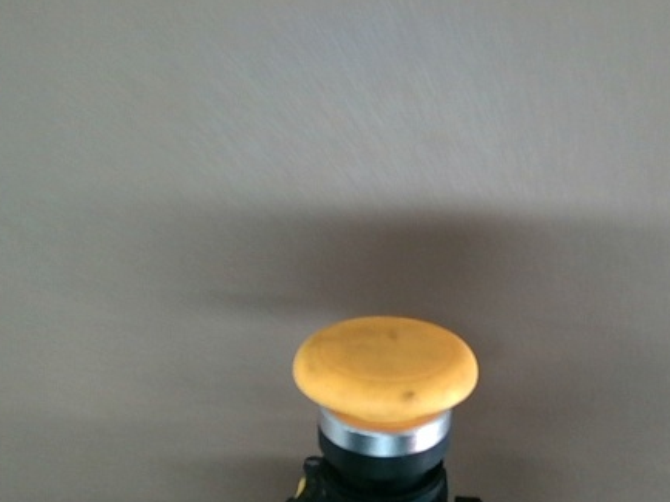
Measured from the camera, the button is 124 millimeters away.
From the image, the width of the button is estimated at 39 millimeters.
